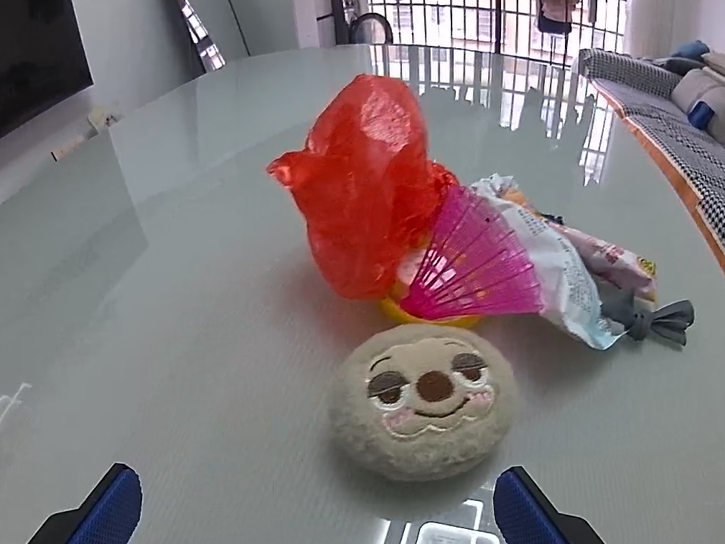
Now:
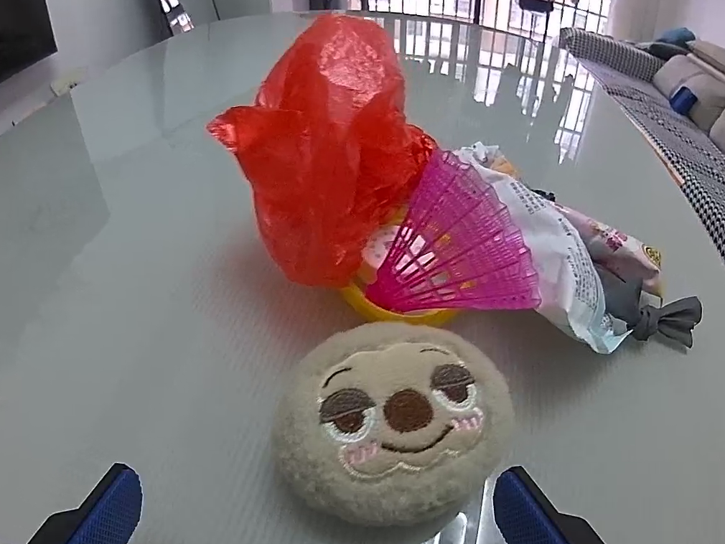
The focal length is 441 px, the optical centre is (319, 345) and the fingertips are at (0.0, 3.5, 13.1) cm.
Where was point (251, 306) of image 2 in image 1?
[302, 315]
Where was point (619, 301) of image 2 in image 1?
[614, 306]
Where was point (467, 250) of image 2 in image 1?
[480, 266]
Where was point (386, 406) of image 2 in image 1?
[418, 383]
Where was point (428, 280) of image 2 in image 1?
[450, 292]
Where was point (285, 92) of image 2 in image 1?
[331, 142]
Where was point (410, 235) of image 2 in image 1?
[434, 256]
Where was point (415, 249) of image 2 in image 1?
[439, 267]
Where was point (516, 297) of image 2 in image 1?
[521, 303]
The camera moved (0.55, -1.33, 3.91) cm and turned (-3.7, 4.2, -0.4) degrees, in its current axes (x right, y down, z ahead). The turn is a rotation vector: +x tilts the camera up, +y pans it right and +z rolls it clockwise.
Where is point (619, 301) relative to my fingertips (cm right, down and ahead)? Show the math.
Same point in image 1: (614, 306)
Lens distortion: too large to triangulate
Depth by eye: about 17.3 cm
Right of the camera: about 14.2 cm
Down from the camera: about -2.1 cm
Offset = (right, down, depth) - fingertips = (14.2, -2.1, 17.3) - (0.0, 3.5, 13.1) = (14.2, -5.6, 4.2) cm
Would closing now pinch that exact spot? no
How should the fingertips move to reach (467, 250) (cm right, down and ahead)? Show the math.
Same point in image 1: (480, 266)
Lens distortion: too large to triangulate
Depth by eye: about 14.6 cm
Right of the camera: about 5.2 cm
Down from the camera: about -3.4 cm
Offset = (right, down, depth) - fingertips = (5.2, -3.4, 14.6) - (0.0, 3.5, 13.1) = (5.2, -6.9, 1.5) cm
Would closing now pinch that exact spot? no
